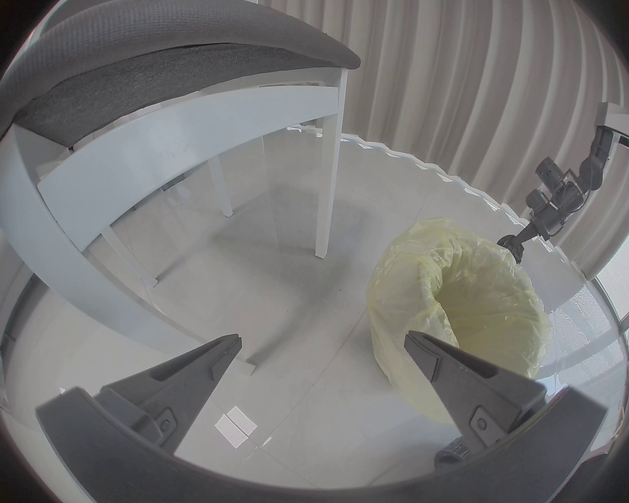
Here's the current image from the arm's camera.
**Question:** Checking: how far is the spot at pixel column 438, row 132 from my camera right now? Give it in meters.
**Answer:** 0.852 m, roughly.

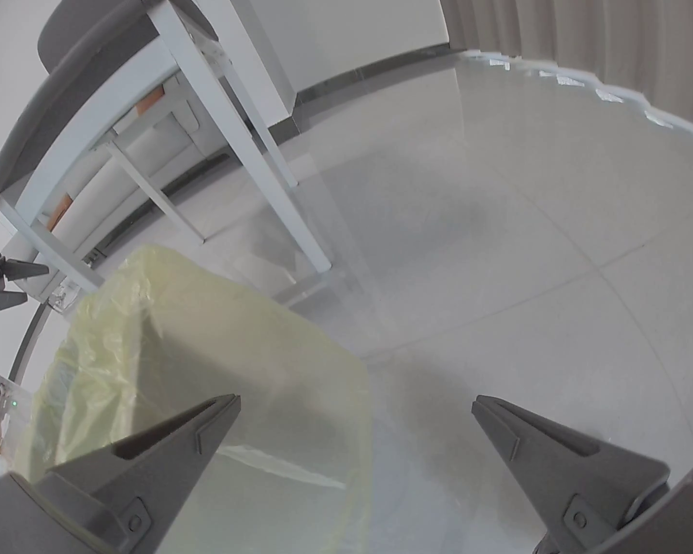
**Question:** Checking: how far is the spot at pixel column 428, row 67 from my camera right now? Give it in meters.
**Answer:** 1.175 m, roughly.

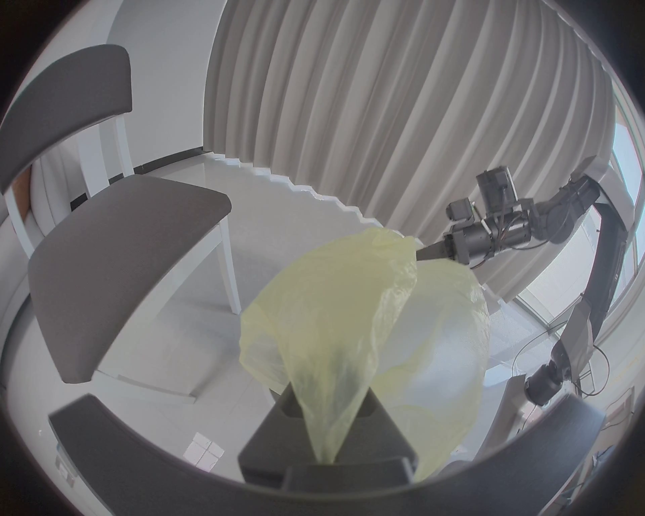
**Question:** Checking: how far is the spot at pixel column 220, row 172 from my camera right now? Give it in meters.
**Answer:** 1.285 m, roughly.

